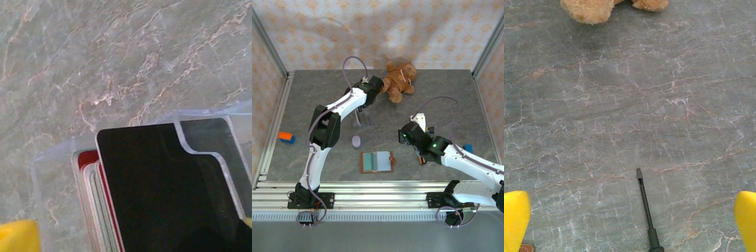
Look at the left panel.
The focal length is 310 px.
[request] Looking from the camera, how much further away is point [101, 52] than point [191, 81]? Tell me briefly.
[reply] by 2.0 inches
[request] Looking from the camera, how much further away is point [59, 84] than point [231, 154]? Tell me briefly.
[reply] by 4.4 inches
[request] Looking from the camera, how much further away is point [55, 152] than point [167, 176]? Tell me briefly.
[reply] by 6.1 inches
